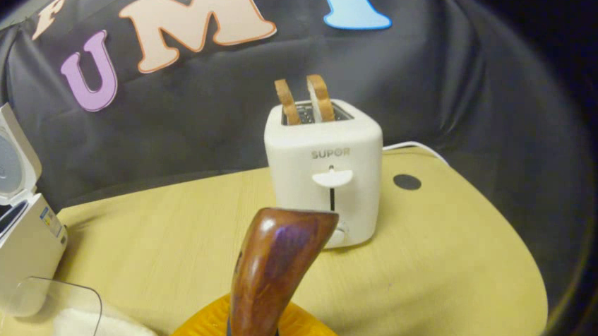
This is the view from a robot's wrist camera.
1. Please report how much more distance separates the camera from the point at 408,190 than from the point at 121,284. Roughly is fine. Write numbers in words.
seventeen centimetres
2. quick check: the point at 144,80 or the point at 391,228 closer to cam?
the point at 391,228
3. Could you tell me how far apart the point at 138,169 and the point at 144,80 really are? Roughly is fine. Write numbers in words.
thirty-one centimetres
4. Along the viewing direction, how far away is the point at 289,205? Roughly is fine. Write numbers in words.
twenty-five centimetres
